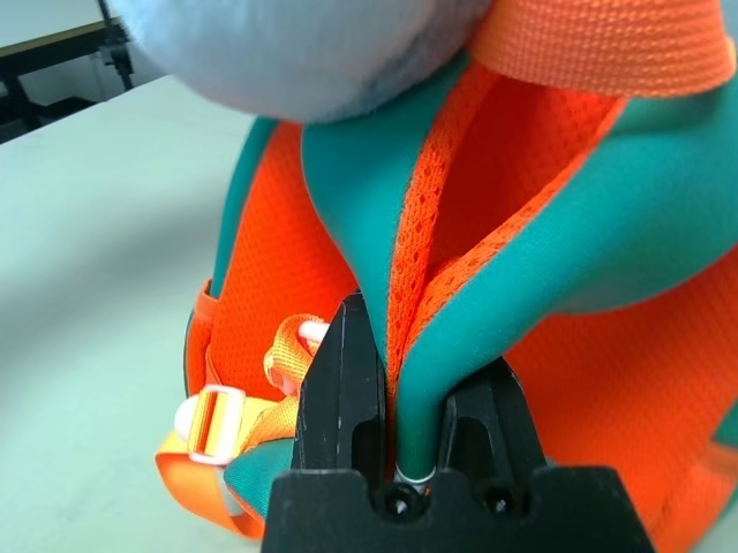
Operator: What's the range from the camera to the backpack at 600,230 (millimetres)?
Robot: Maybe 73 millimetres.
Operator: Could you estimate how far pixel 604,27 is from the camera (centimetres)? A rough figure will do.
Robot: Roughly 7 centimetres from the viewpoint.
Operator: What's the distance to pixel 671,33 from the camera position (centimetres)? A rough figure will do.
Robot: Somewhere near 7 centimetres.
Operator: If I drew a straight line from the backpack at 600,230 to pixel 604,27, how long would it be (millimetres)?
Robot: Roughly 32 millimetres in a straight line.
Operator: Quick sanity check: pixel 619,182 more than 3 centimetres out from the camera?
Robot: yes
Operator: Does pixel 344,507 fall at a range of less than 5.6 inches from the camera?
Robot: yes
